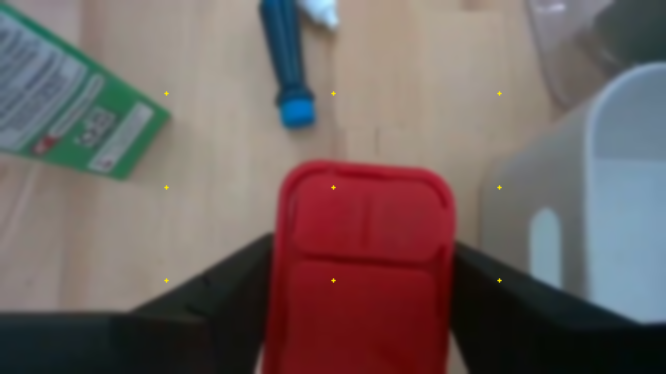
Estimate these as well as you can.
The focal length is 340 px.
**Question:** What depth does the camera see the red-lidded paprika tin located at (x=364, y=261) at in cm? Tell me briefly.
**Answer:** About 8.8 centimeters.

